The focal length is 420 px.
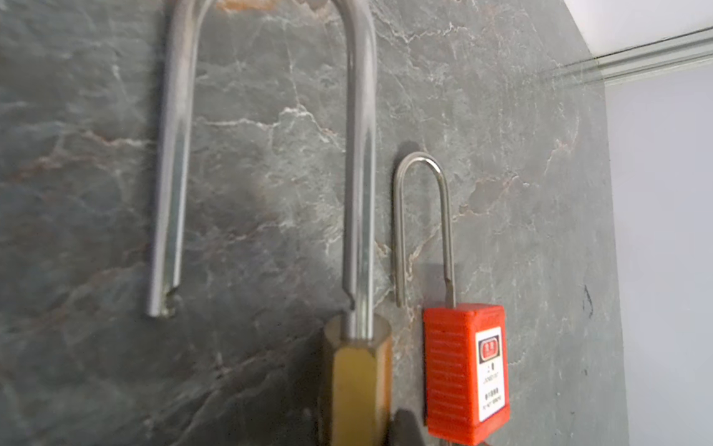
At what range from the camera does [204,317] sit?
9.6cm

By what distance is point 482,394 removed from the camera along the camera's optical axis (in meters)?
0.166

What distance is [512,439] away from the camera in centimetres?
24.6

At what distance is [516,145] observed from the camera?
0.917 ft

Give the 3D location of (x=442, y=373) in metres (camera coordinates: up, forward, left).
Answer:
(-0.054, 0.167, -0.033)

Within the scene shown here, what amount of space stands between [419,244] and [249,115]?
9.2 cm

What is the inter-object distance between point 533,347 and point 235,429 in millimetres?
237

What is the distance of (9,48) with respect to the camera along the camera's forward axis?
69mm

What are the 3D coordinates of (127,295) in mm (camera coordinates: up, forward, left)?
(-13, 83, 46)

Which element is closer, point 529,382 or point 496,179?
point 496,179

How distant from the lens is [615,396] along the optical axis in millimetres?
520

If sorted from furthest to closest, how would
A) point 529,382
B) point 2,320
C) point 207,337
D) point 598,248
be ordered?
point 598,248 > point 529,382 > point 207,337 > point 2,320

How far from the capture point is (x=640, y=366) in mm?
645

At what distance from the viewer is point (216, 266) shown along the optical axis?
99mm

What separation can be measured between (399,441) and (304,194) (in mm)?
68

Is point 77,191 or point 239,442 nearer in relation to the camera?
point 77,191

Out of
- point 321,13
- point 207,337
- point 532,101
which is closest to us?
point 207,337

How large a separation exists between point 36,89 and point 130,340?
4.7 centimetres

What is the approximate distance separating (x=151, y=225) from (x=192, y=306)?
19 mm

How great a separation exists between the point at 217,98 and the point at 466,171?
14.5 centimetres

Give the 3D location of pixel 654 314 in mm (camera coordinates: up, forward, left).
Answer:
(-124, 637, -436)

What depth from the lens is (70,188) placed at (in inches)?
2.98
